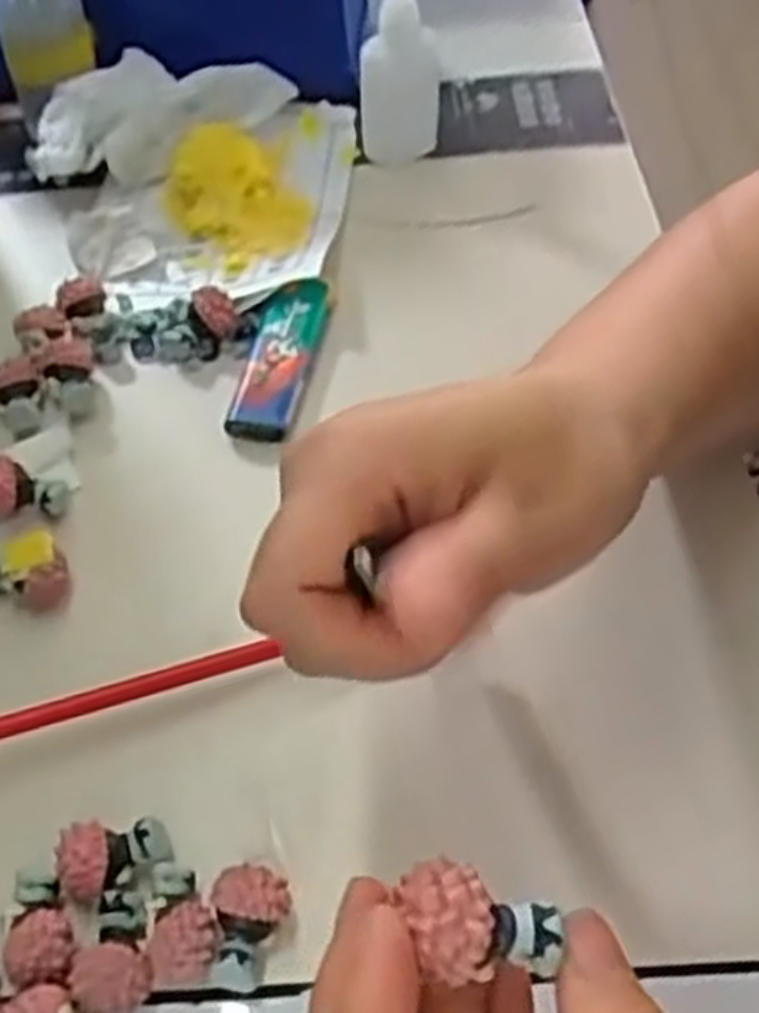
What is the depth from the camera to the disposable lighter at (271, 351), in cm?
41.9
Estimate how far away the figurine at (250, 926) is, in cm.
29.4
